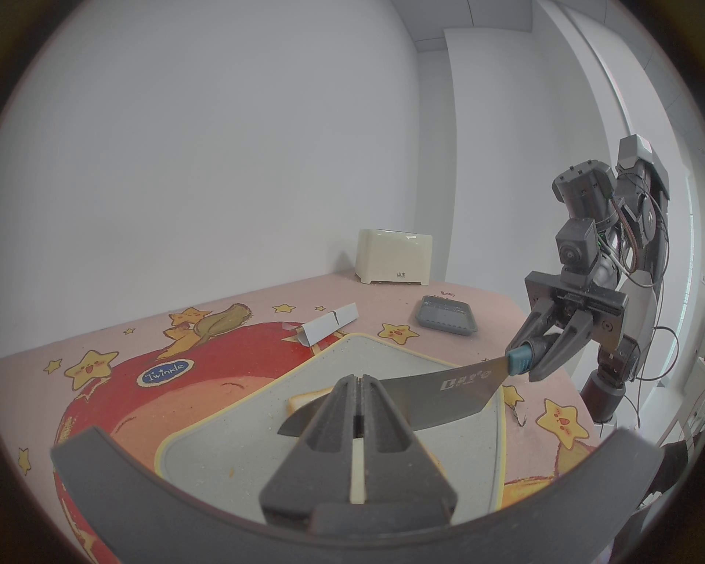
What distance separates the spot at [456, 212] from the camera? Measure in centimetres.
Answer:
117.2 centimetres
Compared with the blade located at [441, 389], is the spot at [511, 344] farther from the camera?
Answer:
yep
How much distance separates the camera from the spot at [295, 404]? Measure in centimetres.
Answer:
13.3 centimetres
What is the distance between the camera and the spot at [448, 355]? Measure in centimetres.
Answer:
22.6 centimetres
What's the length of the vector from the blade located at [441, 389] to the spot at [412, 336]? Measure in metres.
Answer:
0.187 metres
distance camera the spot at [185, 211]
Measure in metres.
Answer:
0.258 metres
